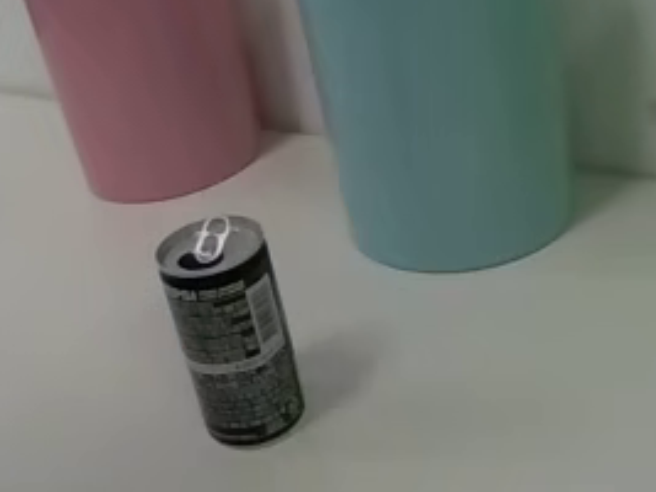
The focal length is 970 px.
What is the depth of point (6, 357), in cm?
59.3
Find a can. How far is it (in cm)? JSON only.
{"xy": [229, 333], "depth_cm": 44.7}
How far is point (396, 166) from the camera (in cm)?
56.4
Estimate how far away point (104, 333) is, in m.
0.597
